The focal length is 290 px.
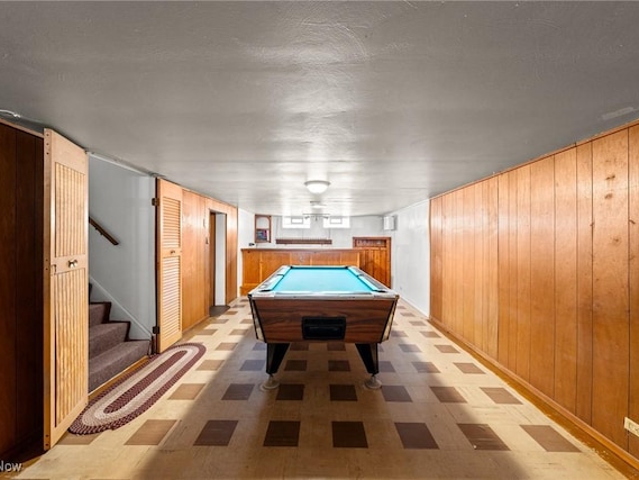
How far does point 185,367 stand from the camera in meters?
3.05

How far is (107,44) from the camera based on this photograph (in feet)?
3.32

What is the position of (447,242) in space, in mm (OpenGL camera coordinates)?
(1945, -35, -4336)

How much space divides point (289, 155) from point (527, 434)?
2.73m

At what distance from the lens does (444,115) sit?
1612 millimetres

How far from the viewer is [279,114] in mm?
1580

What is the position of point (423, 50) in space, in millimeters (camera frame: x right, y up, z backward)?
(380, 690, -1038)

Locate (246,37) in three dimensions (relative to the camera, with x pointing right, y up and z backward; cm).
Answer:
(-25, 69, -98)

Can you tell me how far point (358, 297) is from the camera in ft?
7.86

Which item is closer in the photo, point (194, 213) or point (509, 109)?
point (509, 109)

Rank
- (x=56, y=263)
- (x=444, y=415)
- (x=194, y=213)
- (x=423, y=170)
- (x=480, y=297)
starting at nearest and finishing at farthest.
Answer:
(x=56, y=263) < (x=444, y=415) < (x=423, y=170) < (x=480, y=297) < (x=194, y=213)

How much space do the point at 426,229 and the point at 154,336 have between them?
14.8ft

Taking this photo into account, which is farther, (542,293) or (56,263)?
(542,293)

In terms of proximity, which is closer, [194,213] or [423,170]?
[423,170]

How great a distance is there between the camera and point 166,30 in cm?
95

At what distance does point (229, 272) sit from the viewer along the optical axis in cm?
609

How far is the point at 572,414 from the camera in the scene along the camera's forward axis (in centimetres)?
216

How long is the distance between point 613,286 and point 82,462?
3579 mm

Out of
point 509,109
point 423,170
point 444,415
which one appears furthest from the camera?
point 423,170

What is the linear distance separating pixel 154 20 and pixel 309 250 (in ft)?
20.5

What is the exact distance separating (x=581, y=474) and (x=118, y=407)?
3244mm

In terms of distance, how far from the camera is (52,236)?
6.09ft

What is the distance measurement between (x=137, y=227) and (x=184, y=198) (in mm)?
883
